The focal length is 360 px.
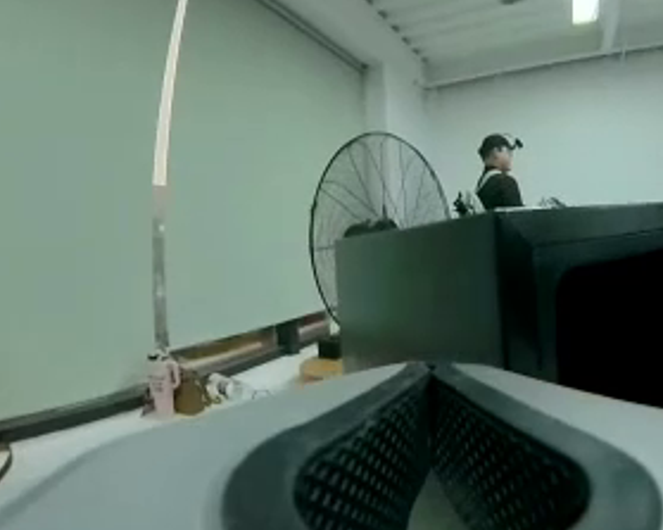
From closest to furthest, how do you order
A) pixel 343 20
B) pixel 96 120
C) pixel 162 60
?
pixel 96 120, pixel 162 60, pixel 343 20

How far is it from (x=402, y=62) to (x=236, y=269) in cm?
251.0

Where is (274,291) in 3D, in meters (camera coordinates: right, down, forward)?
(-0.329, 0.153, 2.135)

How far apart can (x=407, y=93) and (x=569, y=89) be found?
1658 mm

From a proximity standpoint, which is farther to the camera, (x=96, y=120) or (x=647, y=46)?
(x=647, y=46)

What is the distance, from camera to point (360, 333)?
1.228 ft

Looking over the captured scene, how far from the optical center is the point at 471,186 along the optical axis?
335.8 cm

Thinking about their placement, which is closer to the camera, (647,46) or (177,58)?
(177,58)

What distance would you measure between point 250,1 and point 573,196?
3113 millimetres

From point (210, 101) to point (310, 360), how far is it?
55.85 inches

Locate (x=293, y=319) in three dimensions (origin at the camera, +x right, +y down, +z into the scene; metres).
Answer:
(-0.234, 0.334, 2.262)

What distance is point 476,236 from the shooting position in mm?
160

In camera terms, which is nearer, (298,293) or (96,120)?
(96,120)

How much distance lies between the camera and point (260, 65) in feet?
6.430

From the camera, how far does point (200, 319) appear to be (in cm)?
175.5

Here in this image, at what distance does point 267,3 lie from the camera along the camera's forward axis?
191.1cm

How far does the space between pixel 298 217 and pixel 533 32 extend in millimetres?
2760

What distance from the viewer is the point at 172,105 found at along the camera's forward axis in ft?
5.140

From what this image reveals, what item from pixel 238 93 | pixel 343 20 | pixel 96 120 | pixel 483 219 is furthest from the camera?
pixel 343 20

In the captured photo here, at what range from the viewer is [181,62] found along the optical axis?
5.156ft

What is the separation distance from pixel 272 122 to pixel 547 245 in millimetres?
2149

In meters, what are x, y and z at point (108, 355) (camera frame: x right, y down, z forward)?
(-0.895, 0.378, 1.409)

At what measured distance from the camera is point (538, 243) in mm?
150
